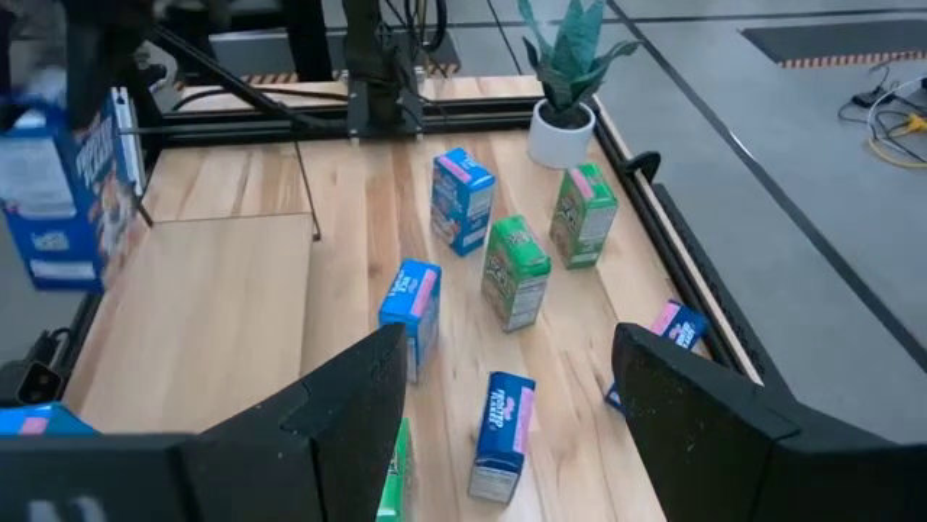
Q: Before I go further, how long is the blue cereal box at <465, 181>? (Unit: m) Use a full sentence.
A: The physical length of the blue cereal box at <465, 181> comes to roughly 0.14m.
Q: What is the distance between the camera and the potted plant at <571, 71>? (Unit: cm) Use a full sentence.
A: Relative to the camera, the potted plant at <571, 71> sits at a depth of 70cm.
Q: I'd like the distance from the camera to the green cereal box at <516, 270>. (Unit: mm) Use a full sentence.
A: The z-distance from the camera to the green cereal box at <516, 270> is 493mm.
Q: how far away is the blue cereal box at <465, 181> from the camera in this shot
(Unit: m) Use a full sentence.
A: The blue cereal box at <465, 181> appears at a camera distance of 0.56m.
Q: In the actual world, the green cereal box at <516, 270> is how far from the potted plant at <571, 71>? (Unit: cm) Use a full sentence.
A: The distance from the green cereal box at <516, 270> to the potted plant at <571, 71> is 37cm.
